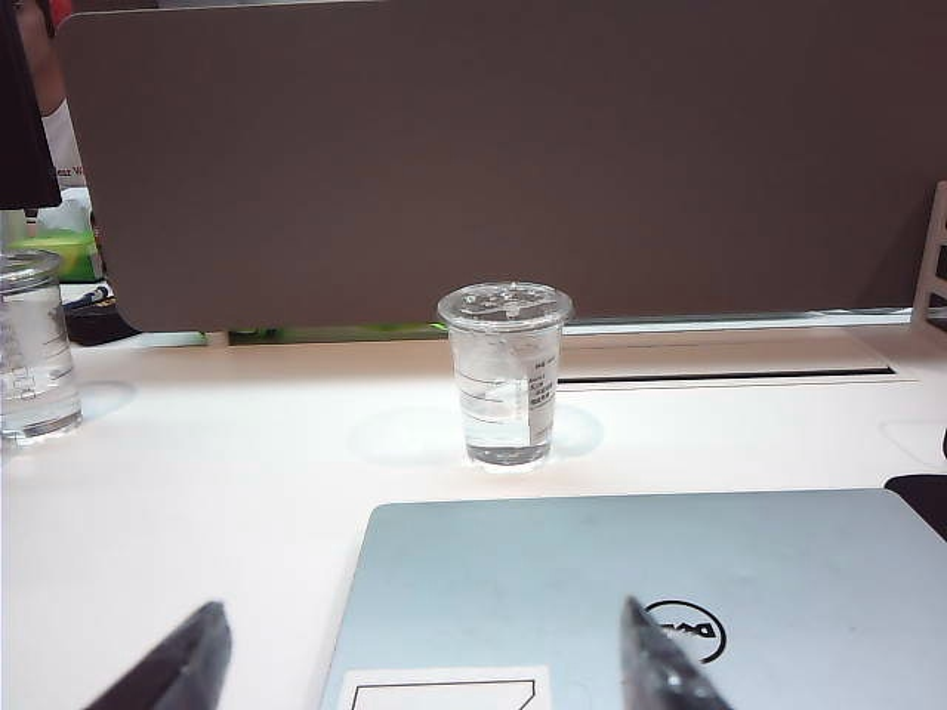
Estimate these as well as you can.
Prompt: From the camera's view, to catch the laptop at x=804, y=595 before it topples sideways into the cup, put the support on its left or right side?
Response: Left.

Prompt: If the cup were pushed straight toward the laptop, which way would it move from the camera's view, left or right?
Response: Right.

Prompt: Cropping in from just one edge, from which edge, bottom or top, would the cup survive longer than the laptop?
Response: Bottom.

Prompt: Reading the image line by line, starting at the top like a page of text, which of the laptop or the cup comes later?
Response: The laptop.

